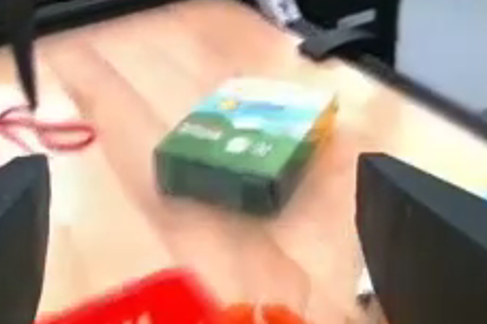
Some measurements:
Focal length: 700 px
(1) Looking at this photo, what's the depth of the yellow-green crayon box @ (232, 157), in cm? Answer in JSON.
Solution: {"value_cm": 37.3}
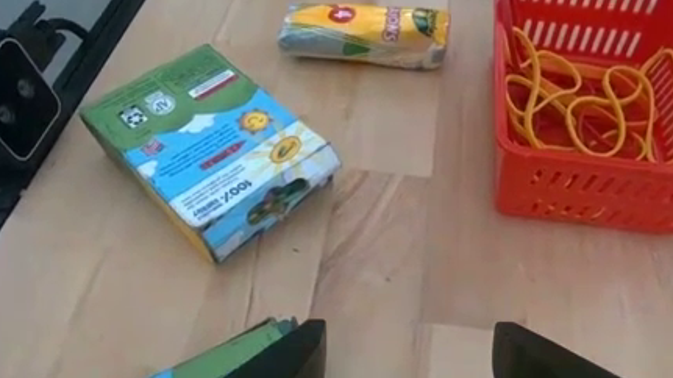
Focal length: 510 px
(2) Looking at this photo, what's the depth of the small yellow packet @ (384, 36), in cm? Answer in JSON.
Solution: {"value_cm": 28.0}
